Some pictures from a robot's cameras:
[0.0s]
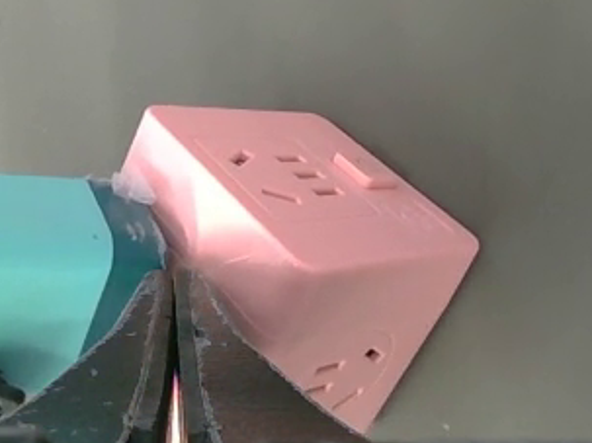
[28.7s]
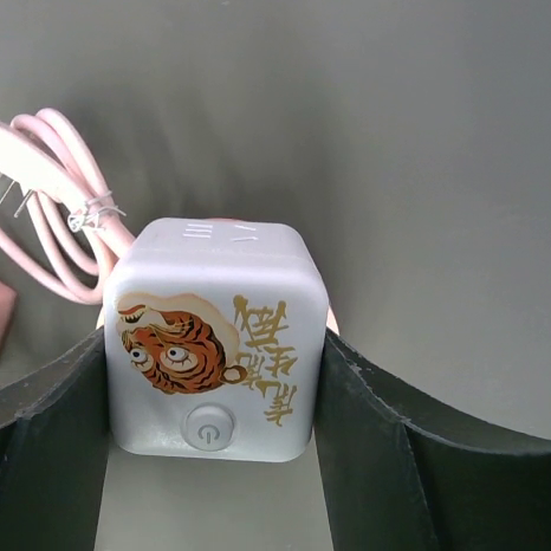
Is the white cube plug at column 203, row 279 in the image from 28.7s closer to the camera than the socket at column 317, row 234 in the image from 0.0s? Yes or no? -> yes
